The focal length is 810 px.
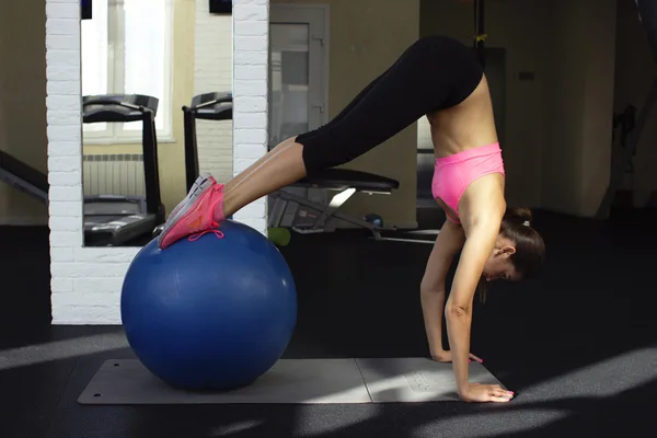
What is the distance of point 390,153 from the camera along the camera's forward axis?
28.0ft

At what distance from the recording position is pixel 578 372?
115 inches

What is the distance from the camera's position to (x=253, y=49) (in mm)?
3627

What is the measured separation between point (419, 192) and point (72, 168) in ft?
28.2

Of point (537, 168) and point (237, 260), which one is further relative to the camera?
point (537, 168)

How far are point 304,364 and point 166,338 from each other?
28.8 inches

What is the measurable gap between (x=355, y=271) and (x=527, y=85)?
688 cm

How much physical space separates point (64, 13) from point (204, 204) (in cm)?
162

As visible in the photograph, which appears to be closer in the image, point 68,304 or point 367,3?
point 68,304

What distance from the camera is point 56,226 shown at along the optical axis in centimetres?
365

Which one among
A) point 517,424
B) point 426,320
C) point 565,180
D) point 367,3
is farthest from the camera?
point 565,180

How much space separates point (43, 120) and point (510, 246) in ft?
23.8

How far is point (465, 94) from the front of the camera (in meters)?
2.42

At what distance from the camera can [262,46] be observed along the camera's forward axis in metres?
3.62

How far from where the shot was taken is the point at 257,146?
3666mm

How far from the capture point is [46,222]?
8641mm

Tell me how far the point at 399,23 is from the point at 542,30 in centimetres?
379

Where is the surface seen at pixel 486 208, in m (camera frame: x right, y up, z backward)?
(0.48, 0.03, -2.44)

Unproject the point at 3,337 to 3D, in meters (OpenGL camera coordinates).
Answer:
(-1.35, -0.49, -3.38)

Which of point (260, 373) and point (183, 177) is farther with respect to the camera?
point (183, 177)

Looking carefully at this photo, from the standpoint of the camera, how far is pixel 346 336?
3477 millimetres

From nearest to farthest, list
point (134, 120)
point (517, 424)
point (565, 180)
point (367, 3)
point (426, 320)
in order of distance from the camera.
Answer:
point (517, 424) < point (426, 320) < point (134, 120) < point (367, 3) < point (565, 180)

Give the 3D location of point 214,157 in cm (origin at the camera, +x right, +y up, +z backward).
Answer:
(-52, 28, -369)
